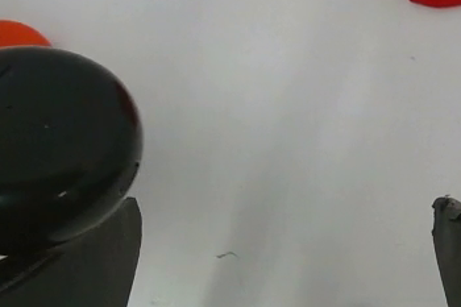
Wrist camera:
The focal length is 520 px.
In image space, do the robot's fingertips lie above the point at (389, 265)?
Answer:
Yes.
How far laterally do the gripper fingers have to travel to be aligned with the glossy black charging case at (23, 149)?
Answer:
Just about 0.047m left.
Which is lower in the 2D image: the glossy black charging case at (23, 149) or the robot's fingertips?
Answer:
The robot's fingertips are lower in the 2D image.
